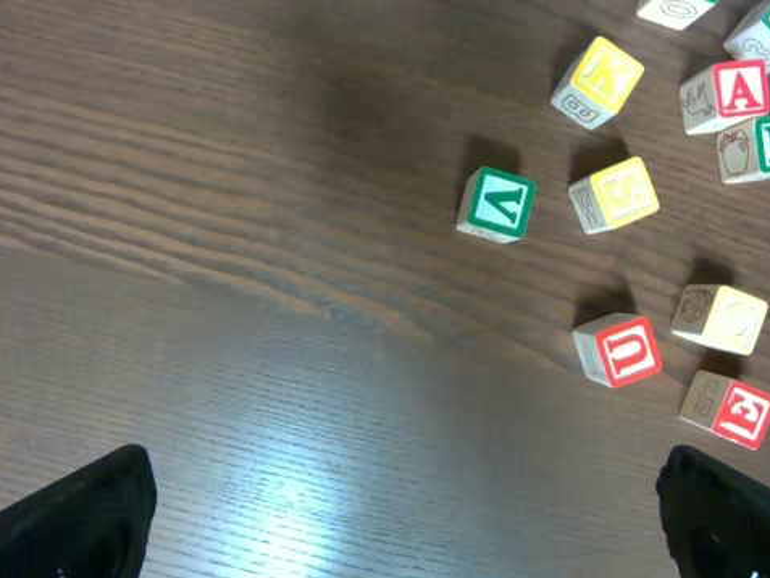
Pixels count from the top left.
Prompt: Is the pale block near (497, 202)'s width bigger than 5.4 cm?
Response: No.

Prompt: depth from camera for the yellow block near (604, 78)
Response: Roughly 26.6 cm.

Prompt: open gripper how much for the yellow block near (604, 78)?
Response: Roughly 3.0 cm.

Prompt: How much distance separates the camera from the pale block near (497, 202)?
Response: It's roughly 26.3 cm from the lens.

